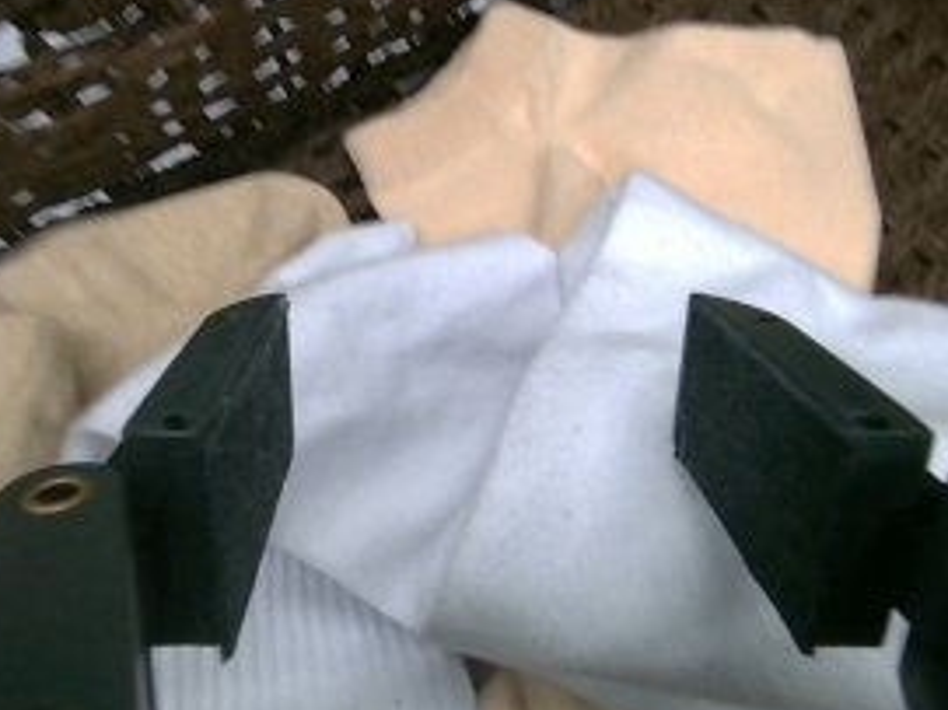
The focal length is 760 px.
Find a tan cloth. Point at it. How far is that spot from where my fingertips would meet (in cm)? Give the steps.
Where the fingertips would meet: at (471, 358), depth ≈ 11.4 cm
Tan cloth: at (708, 106), depth ≈ 18.4 cm
Forward = object depth − fingertip depth = 18.4 − 11.4 = 7.0 cm
Right of the fingertips ≈ 6.4 cm
Down from the fingertips ≈ -5.7 cm
Distance = √(forward² + right² + down²) = √(7.0² + 6.4² + (-5.7)²) = 11.1 cm
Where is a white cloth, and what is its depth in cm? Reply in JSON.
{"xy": [494, 508], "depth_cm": 11.1}
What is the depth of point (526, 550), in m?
0.108
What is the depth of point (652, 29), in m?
0.212
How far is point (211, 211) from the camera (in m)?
0.183
